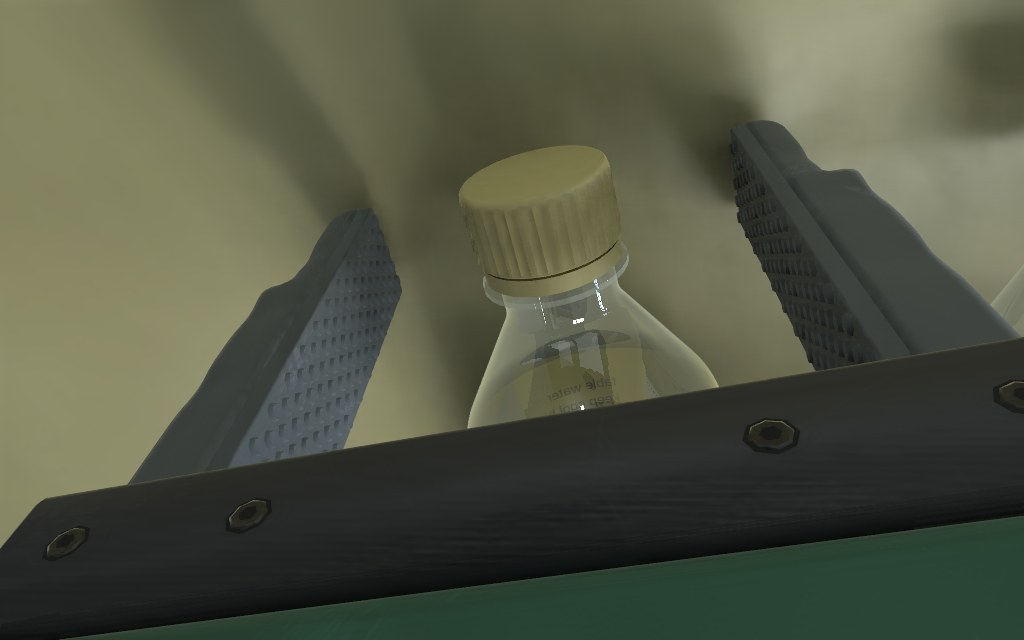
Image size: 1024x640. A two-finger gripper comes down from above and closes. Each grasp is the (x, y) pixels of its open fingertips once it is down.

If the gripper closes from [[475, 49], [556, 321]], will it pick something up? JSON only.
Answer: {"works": true}

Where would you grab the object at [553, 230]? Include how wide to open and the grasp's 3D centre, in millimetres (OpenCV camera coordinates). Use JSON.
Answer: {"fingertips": [[405, 137], [663, 253]], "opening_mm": 64, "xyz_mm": [6, -28, 172]}

